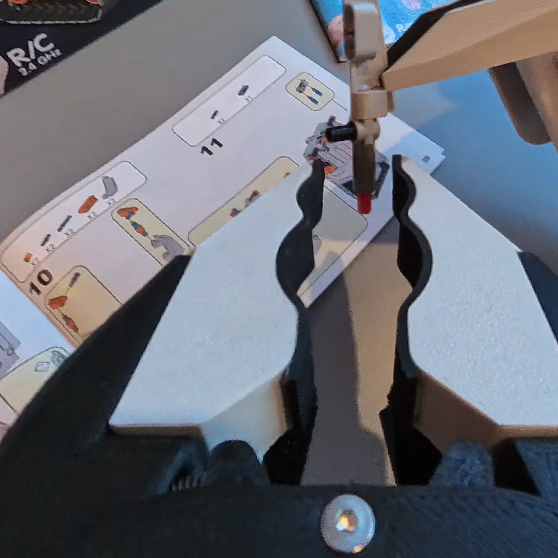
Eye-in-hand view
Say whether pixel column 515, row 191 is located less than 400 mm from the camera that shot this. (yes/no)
Yes
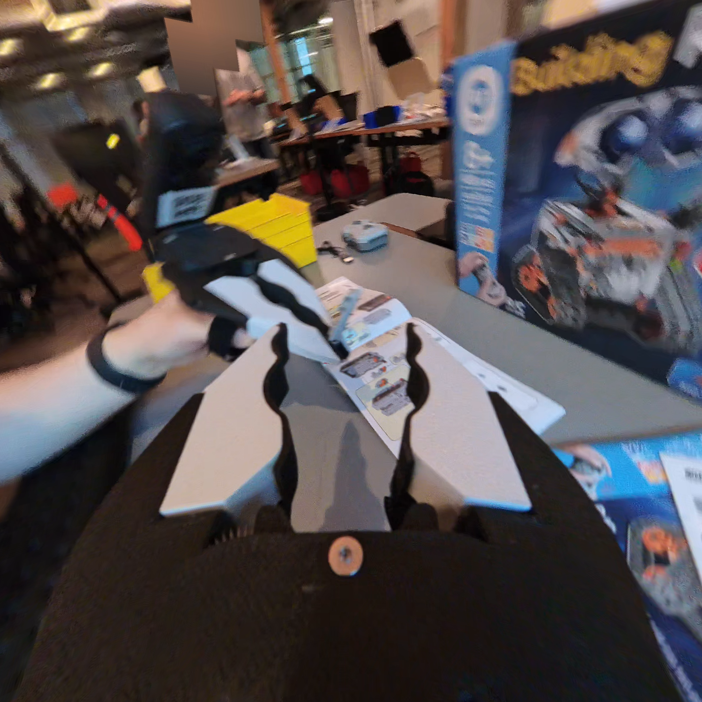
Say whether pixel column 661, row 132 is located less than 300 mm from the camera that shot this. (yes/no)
Yes
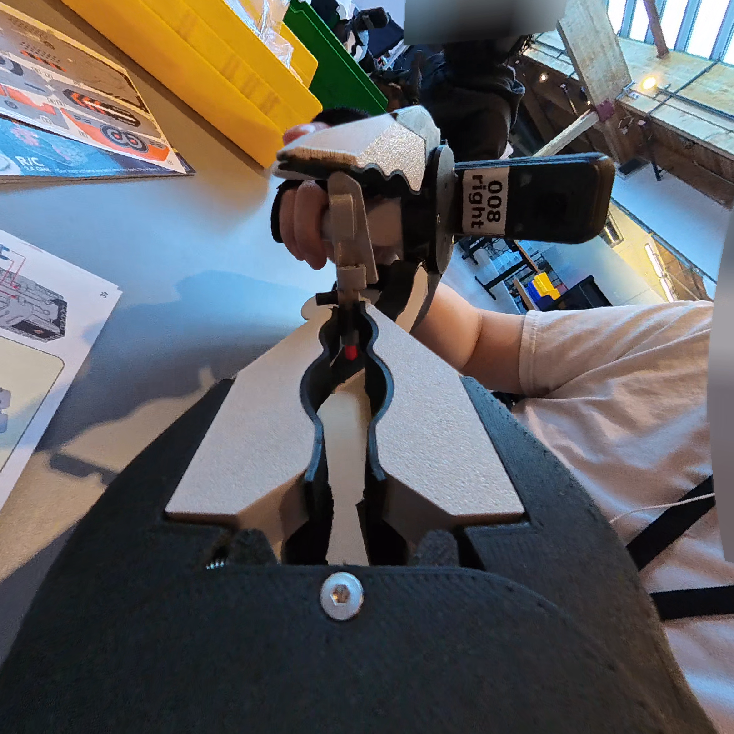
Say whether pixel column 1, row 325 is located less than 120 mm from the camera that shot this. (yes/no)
No
